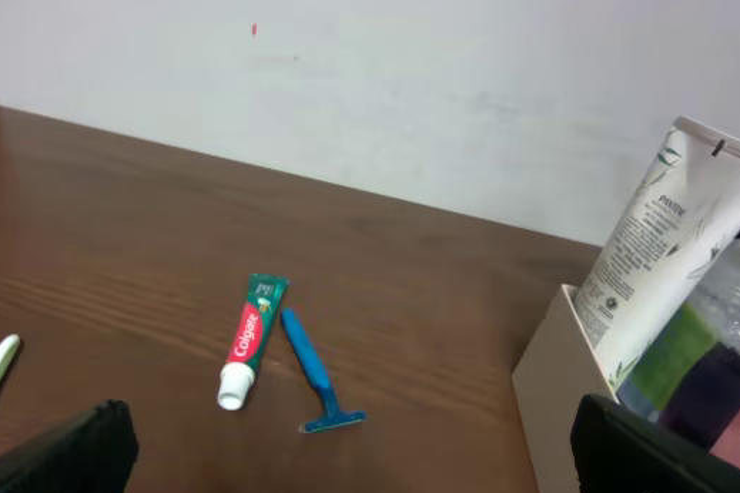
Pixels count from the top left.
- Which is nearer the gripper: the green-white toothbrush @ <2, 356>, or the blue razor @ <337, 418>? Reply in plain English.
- Out of the green-white toothbrush @ <2, 356> and the blue razor @ <337, 418>, the TCP is closer to the blue razor.
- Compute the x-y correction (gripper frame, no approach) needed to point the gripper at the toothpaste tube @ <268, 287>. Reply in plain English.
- To center the toothpaste tube @ <268, 287> on the tool axis, the gripper moves 6.2 cm left and 11.9 cm down.
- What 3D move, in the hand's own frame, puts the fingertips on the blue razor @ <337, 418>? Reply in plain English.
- The TCP reaches the blue razor @ <337, 418> after a tool-frame translation of 0.4 cm left, 14.8 cm down and 14.8 cm forward.
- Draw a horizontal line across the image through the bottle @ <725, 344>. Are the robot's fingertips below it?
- Yes.
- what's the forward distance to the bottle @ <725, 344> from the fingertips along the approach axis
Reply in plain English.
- Measured along the approach axis, the fingertips are short of the bottle @ <725, 344> by 13.5 cm.
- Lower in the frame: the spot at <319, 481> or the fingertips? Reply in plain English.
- The spot at <319, 481> is lower in the frame.
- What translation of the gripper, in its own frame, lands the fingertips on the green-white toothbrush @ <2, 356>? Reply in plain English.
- The TCP reaches the green-white toothbrush @ <2, 356> after a tool-frame translation of 20.9 cm left, 10.6 cm down and 15.5 cm forward.
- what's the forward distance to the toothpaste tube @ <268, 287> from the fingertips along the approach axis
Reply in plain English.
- Measured along the approach axis, the fingertips are short of the toothpaste tube @ <268, 287> by 26.5 cm.
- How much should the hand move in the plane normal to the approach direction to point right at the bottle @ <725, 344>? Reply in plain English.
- The alignment correction needed for the bottle @ <725, 344> in gripper coordinates is 21.0 cm right and 8.1 cm down.
